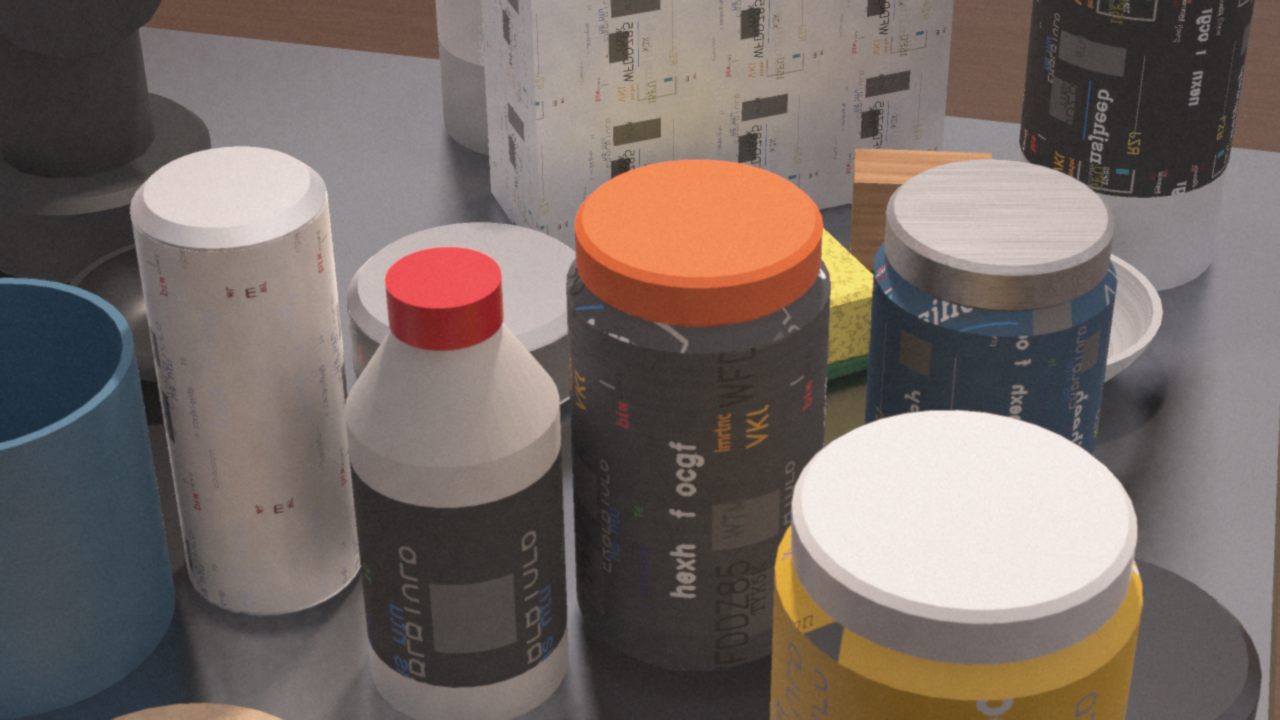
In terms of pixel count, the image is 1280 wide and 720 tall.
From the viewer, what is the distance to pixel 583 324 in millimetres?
575

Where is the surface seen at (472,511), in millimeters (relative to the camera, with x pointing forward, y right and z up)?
(567, -44, -39)

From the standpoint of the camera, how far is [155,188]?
1.943ft

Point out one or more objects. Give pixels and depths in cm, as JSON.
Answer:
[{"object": "jar", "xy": [692, 403], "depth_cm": 56.8}]

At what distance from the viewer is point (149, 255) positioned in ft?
1.916

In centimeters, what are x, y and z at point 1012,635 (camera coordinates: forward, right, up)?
(44.5, 7.6, -5.6)

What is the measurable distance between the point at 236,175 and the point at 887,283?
0.606ft

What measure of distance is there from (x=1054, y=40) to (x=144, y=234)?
33.8cm

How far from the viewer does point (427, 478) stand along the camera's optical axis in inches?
22.08

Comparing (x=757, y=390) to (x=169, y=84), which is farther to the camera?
(x=169, y=84)

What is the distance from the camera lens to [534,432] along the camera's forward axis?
1.864 ft

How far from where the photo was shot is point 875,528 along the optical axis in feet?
1.528

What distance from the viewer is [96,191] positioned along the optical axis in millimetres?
793

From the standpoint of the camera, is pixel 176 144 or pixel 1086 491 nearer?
pixel 1086 491

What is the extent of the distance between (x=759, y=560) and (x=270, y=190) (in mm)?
168

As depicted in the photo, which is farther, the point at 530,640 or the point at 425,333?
the point at 530,640

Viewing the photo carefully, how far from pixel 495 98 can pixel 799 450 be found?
28.0cm

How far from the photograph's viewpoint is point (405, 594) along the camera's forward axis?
58.6 cm
